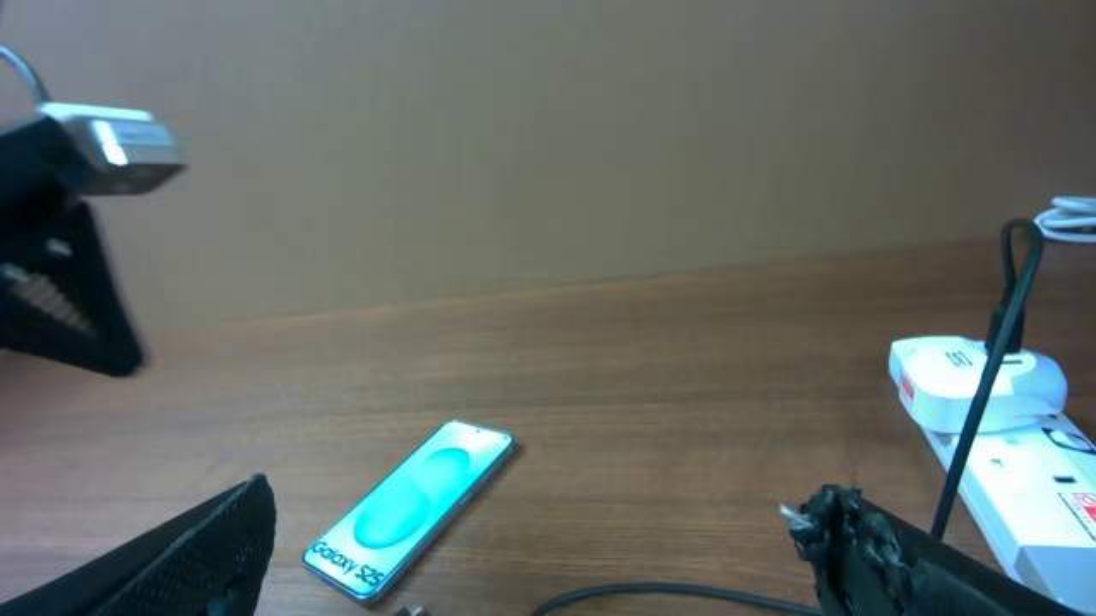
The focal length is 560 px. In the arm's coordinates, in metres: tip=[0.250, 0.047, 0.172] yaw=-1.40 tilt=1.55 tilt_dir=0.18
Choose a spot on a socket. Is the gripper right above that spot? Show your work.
Socket: pixel (1040, 497)
Going straight down, the gripper lands: below the picture
Error right in the picture ≈ 0.201 m
Error up in the picture ≈ 0.123 m
Picture right, in the arm's axes = (cos(yaw), sin(yaw)) = (cos(-1.40), sin(-1.40)) = (0.170, -0.985)
Picture up, in the arm's axes = (-sin(yaw), cos(yaw)) = (0.985, 0.170)
Move = error right · picture right + error up · picture up = 0.201 · (0.170, -0.985) + 0.123 · (0.985, 0.170) = (0.155, -0.177) m
Target = tip + move = (0.250, 0.047) + (0.155, -0.177) = (0.405, -0.130) m
Length of the move = √(0.155² + (-0.177)²) = 0.235 m
Lined up (within 0.02 m)? 0.235 ≥ 0.02, so no
